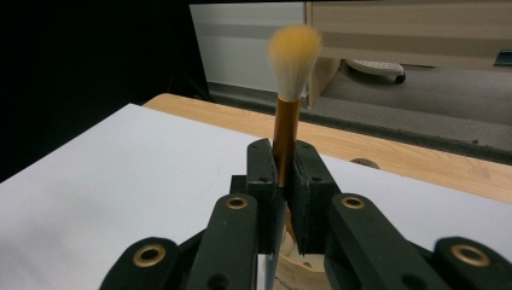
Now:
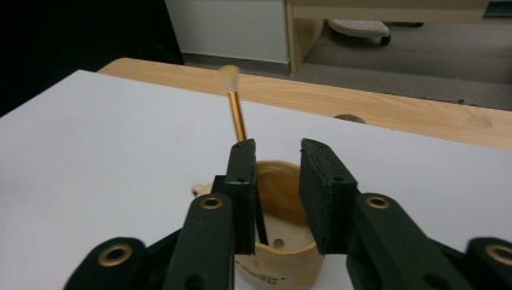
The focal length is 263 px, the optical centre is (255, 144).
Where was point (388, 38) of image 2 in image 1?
[403, 76]
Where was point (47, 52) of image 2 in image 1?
[92, 80]
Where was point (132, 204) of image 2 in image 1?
[183, 226]
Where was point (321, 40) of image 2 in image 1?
[338, 75]
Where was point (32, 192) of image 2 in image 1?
[99, 210]
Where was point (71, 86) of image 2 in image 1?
[124, 118]
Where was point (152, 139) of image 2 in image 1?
[197, 171]
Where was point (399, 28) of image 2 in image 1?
[413, 68]
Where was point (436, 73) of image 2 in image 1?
[450, 112]
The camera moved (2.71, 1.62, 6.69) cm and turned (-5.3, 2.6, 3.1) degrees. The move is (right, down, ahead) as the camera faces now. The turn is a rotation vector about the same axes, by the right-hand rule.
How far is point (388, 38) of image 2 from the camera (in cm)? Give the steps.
In image 1: (403, 76)
Lens distortion: small
With the camera's turn undone = (403, 76) rotated by (5.3, -2.6, -3.1) degrees = (387, 44)
Shift in y = 44 - 38 = 6 px, too small to triangulate
Depth: about 159.4 cm
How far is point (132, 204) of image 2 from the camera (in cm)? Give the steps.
In image 1: (183, 226)
Lens distortion: small
With the camera's turn undone = (183, 226) rotated by (5.3, -2.6, -3.1) degrees = (176, 205)
Shift in x = 176 - 132 = 44 px
Pixels from centre = 176 - 255 = -79 px
Depth = (focal length * move right - pixels from centre * move ahead) / shift = (263 * 2.71 - (-79) * 6.69) / 44 = (712.73 - (-528.51)) / 44 = 1241.24 / 44 = 28.2 cm
